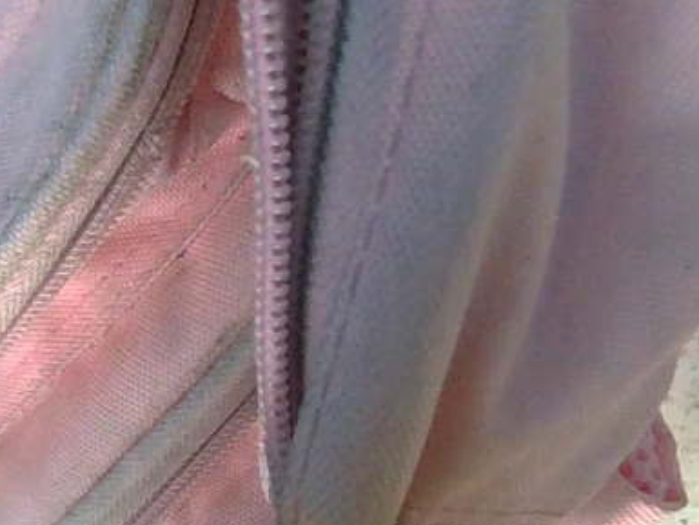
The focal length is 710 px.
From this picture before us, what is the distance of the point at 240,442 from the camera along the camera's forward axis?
12.2 cm

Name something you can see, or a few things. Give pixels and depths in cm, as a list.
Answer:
- zipper (273, 157): 7.0 cm

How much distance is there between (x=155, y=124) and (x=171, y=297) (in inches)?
1.17

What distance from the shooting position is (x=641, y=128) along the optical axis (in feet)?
0.334

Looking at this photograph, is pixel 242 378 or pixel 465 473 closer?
pixel 465 473

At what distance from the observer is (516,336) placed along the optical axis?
9.1cm

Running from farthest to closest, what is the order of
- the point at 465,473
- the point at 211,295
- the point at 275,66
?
the point at 211,295 > the point at 465,473 > the point at 275,66

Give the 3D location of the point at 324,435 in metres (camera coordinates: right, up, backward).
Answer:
(-0.003, -0.018, -0.071)

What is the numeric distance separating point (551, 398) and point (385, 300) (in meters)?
0.040

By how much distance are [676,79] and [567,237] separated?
2.6cm

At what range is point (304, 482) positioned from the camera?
72mm

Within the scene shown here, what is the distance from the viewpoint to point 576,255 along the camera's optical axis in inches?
3.98

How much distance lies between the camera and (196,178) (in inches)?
4.32

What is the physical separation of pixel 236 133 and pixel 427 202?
4.7 cm

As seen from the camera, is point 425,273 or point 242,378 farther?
point 242,378

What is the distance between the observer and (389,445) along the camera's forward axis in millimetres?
72

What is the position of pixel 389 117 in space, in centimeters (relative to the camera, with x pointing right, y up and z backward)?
(0.4, 1.3, -6.7)

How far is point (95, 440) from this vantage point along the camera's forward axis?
0.122m
